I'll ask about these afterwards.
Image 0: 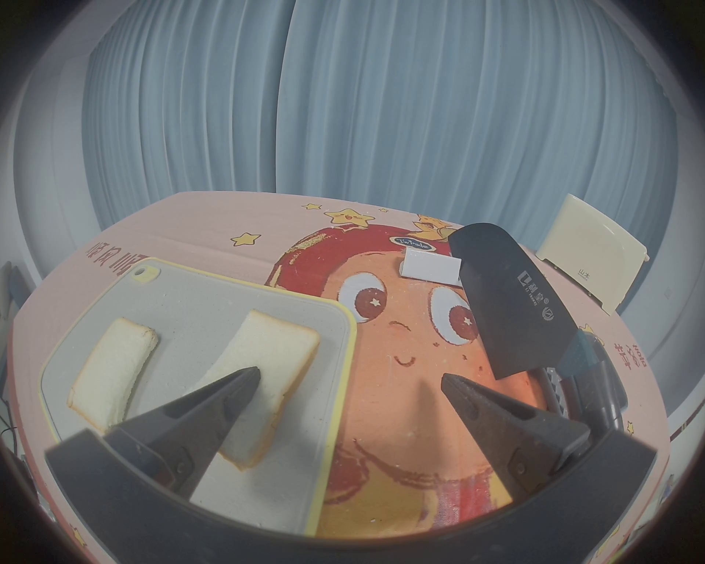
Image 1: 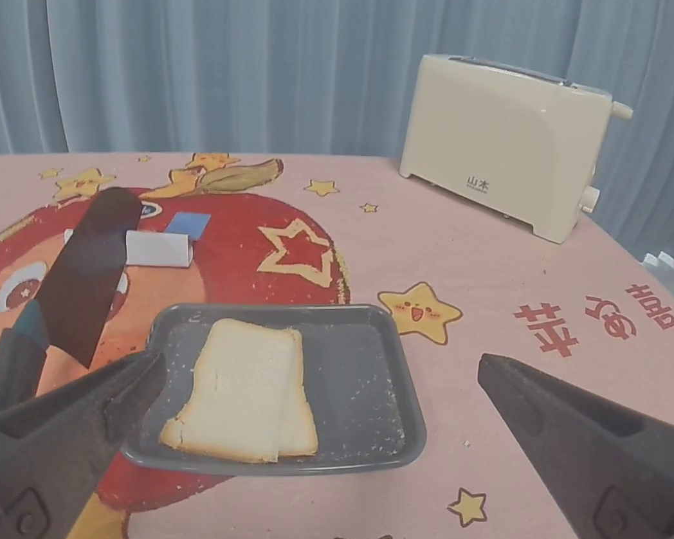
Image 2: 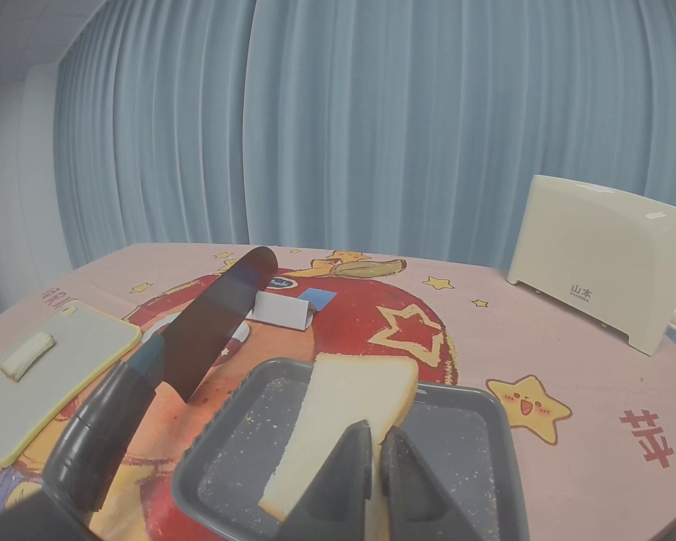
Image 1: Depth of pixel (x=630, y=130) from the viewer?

Relative to the camera, pixel (x=630, y=130) sits at a depth of 40.2 inches.

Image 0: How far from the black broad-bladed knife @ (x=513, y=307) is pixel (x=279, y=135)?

Pixel (x=279, y=135) and the black broad-bladed knife @ (x=513, y=307) are 38.0 inches apart.

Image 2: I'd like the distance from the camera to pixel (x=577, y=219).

The estimated depth of pixel (x=577, y=219) from the camera is 7.7 inches.

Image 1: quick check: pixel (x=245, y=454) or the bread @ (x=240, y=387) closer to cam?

Pixel (x=245, y=454) and the bread @ (x=240, y=387) differ in depth, and the closer of them is pixel (x=245, y=454).

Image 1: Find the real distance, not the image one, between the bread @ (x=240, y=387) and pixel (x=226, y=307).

The straight-line distance between the bread @ (x=240, y=387) and pixel (x=226, y=307) is 2.7 inches.

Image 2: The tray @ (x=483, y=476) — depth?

The camera's distance to the tray @ (x=483, y=476) comes out to 3.0 inches.

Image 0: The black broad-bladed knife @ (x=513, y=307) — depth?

Relative to the camera, the black broad-bladed knife @ (x=513, y=307) sits at a depth of 4.3 inches.

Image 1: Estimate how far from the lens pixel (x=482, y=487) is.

Relative to the camera, pixel (x=482, y=487) sits at a depth of 6.3 inches.

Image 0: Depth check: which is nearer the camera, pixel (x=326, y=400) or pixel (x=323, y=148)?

Between pixel (x=323, y=148) and pixel (x=326, y=400), the nearer to the camera turns out to be pixel (x=326, y=400).

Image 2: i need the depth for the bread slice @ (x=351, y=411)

Measured from the camera, the bread slice @ (x=351, y=411) is 3.4 inches away.

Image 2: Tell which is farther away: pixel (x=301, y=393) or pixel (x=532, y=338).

Between pixel (x=301, y=393) and pixel (x=532, y=338), the more distant from the lens is pixel (x=532, y=338).

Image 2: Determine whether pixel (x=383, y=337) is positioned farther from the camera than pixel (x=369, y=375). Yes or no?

yes

